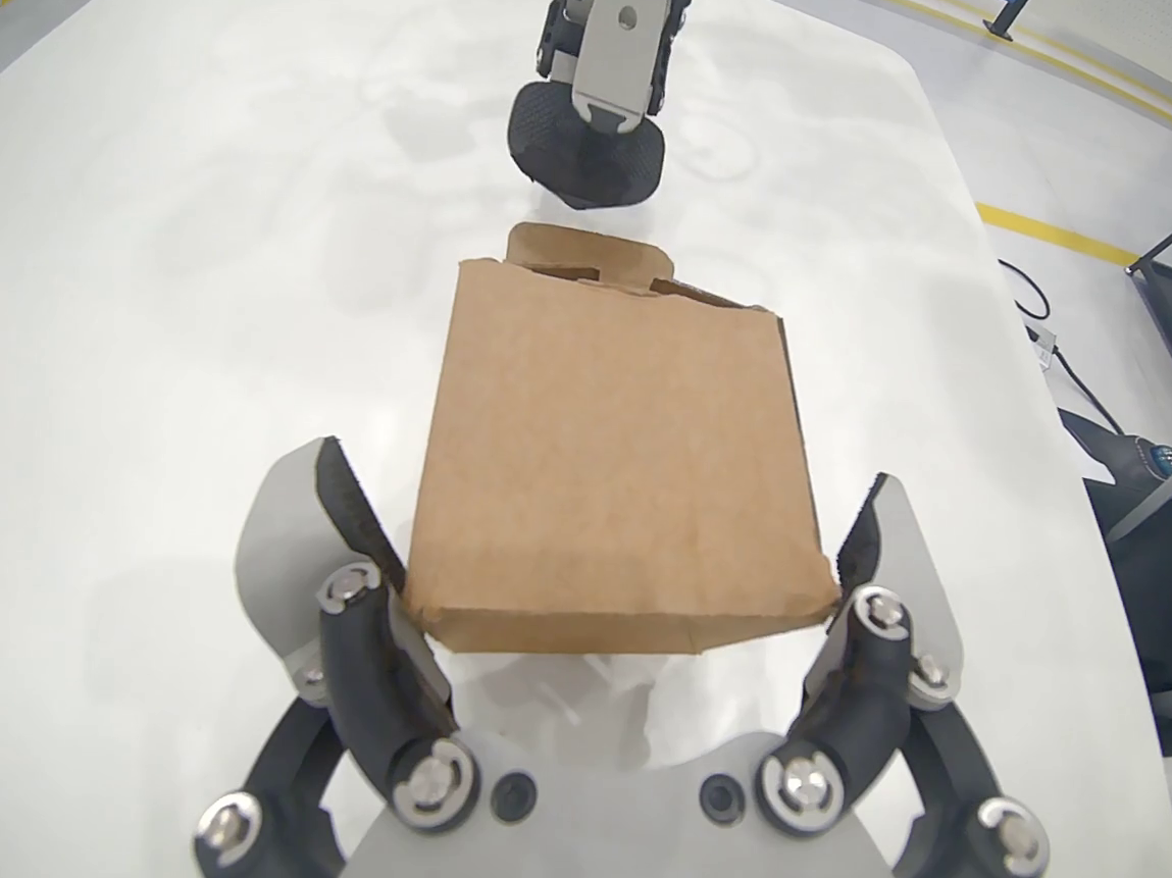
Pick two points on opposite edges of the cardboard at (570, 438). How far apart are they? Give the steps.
Real size ≈ 7.9 cm
Edge pixels: (429, 436), (801, 443)
Size in the image = √((801 − 429)² + (443 − 436)²) = 372 px
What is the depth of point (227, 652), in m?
0.133
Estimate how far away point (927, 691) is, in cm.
7.6
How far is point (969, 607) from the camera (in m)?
0.198
